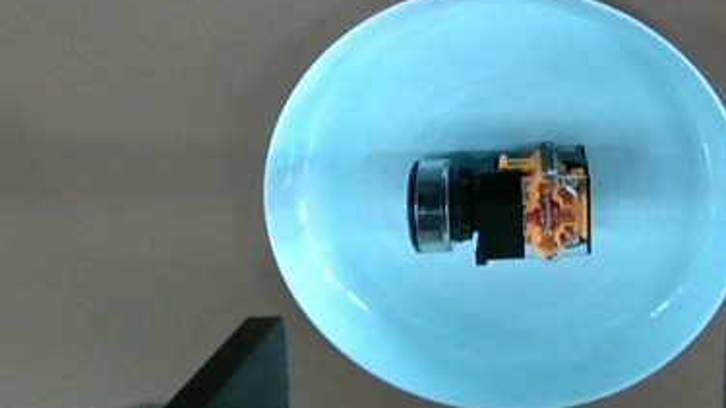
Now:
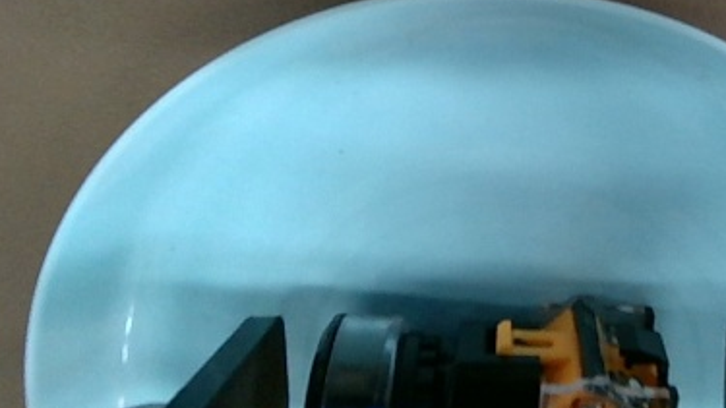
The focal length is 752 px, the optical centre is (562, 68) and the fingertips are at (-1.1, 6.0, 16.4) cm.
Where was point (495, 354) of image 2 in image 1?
[498, 169]
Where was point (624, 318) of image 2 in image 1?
[567, 150]
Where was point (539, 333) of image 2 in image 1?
[521, 159]
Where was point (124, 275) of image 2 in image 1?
[305, 154]
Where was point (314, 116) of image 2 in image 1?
[395, 57]
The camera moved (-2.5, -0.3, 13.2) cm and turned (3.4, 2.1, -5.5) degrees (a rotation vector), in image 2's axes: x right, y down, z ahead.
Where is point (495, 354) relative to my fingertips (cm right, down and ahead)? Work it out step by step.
Match in image 1: (498, 169)
Lens distortion: small
Without the rotation = (498, 169) rotated by (-3.4, -2.1, 5.5) degrees = (458, 207)
Disparity in y = 207 − 354 = -147 px
Pixels from centre = 207 − 68 = 139 px
Depth = (focal length × move down − pixels from centre × move ahead) / disparity = (752 × (-0.3) − 139 × 13.2) / (-147) = (-225.6 − 1834.8) / (-147) = -2060.4 / (-147) = 14.0 cm
Right of the camera = (x − centre x) × depth / focal length = (495 − 562) × 14.0 / 752 = -1.2 cm
Down from the camera = (y − centre y) × depth / focal length = (354 − 68) × 14.0 / 752 = 5.3 cm
Offset = (right, down, depth) − fingertips = (-1.2, 5.3, 14.0) − (-1.1, 6.0, 16.4) = (-0.1, -0.7, -2.4) cm
Is that point where the fingertips would close? yes
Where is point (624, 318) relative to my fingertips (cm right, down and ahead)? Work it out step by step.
Match in image 1: (567, 150)
Lens distortion: small
Without the rotation = (567, 150) rotated by (-3.4, -2.1, 5.5) degrees = (529, 194)
Disparity in y = 194 − 318 = -124 px
Pixels from centre = 194 − 68 = 126 px
Depth = (focal length × move down − pixels from centre × move ahead) / disparity = (752 × (-0.3) − 126 × 13.2) / (-124) = (-225.6 − 1663.2) / (-124) = -1888.8 / (-124) = 15.2 cm
Right of the camera = (x − centre x) × depth / focal length = (624 − 562) × 15.2 / 752 = 1.3 cm
Down from the camera = (y − centre y) × depth / focal length = (318 − 68) × 15.2 / 752 = 5.1 cm
Offset = (right, down, depth) − fingertips = (1.3, 5.1, 15.2) − (-1.1, 6.0, 16.4) = (2.4, -0.9, -1.2) cm
Is that point where the fingertips would close? maybe
